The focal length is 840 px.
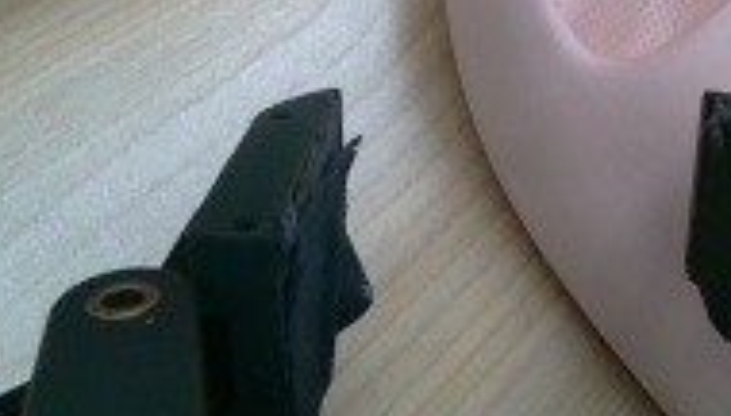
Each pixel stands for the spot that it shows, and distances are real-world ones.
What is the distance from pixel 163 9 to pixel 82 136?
29 mm

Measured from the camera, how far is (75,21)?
6.12 inches

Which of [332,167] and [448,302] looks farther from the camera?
[448,302]

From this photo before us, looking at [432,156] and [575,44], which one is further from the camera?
[432,156]

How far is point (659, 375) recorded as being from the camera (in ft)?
0.479

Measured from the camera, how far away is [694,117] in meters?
0.130

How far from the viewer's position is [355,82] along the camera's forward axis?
164 millimetres

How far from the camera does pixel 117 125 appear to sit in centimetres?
15.2

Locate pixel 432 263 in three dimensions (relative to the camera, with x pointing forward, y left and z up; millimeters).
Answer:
(157, -13, -10)

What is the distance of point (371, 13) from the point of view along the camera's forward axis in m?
0.168

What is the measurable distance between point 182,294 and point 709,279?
0.063 m

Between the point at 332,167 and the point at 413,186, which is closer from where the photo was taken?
the point at 332,167

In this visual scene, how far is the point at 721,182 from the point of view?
94 millimetres

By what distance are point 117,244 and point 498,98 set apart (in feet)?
0.233

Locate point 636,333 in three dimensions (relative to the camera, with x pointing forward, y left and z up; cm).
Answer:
(14.5, -4.8, -2.2)

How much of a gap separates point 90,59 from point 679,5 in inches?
4.47

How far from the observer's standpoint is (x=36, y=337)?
0.140m

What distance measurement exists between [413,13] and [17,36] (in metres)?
0.075

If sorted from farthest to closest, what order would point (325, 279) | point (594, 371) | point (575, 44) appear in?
1. point (594, 371)
2. point (575, 44)
3. point (325, 279)

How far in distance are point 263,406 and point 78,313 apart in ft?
0.061

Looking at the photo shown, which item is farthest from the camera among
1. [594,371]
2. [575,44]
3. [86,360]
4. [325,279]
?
[594,371]

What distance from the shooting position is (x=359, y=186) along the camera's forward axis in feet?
0.518

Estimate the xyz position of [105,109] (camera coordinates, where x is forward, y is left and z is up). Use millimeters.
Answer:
(152, 46, 18)
